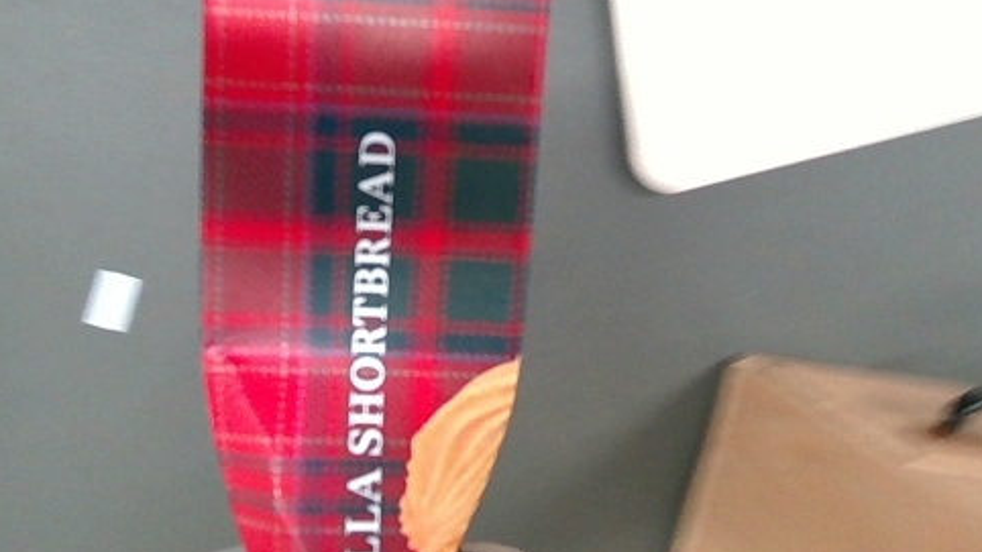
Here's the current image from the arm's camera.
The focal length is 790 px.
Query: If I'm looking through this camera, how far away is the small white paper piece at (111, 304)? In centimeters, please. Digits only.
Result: 49.9
